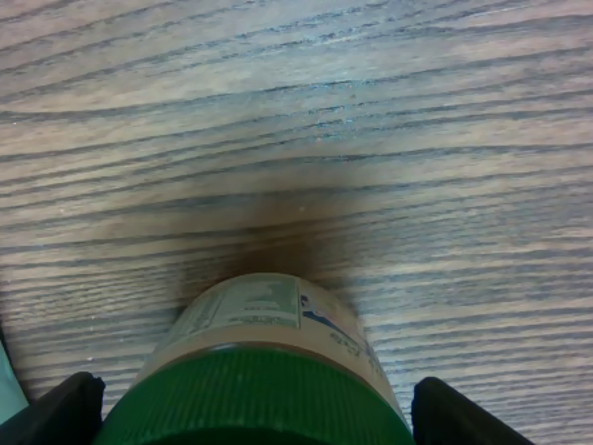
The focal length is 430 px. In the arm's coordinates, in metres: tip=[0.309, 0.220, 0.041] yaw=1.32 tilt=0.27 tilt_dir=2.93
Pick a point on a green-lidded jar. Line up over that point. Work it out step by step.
Green-lidded jar: pixel (259, 401)
Spot straight below the gripper: (270, 320)
Offset right in the picture ~ -0.001 m
Offset up in the picture ~ 0.015 m (measured in the arm's xy plane; from this camera angle, the point appears below the landing spot)
Picture right, in the arm's axes = (cos(yaw), sin(yaw)) = (cos(1.32), sin(1.32)) = (0.248, 0.969)
Picture up, in the arm's axes = (-sin(yaw), cos(yaw)) = (-0.969, 0.248)
Move = offset right * picture right + offset up * picture up = -0.001 * (0.248, 0.969) + 0.015 * (-0.969, 0.248) = (-0.015, 0.003) m
Target = tip + move = (0.309, 0.220) + (-0.015, 0.003) = (0.294, 0.223) m
Distance to move = sqrt((-0.015)**2 + 0.003**2) = 0.015 m
Lined up already (within 0.02 m)? 0.015 < 0.02, so yes
